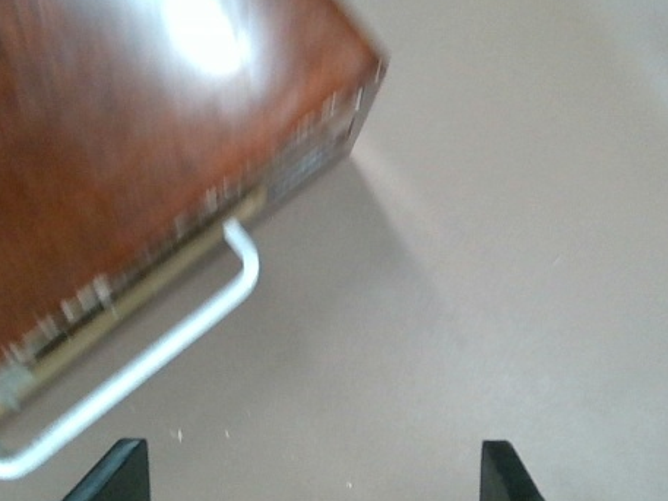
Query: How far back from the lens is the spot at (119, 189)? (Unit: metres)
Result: Around 0.217 metres.
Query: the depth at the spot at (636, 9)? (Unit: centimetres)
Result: Its depth is about 44.9 centimetres.
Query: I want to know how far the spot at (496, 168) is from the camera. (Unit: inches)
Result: The spot at (496, 168) sits about 17.4 inches away.
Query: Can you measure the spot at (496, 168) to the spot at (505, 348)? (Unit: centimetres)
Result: They're about 14.2 centimetres apart.
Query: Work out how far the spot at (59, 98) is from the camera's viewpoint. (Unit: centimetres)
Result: It's about 21.6 centimetres away.
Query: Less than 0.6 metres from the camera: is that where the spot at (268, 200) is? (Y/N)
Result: Y
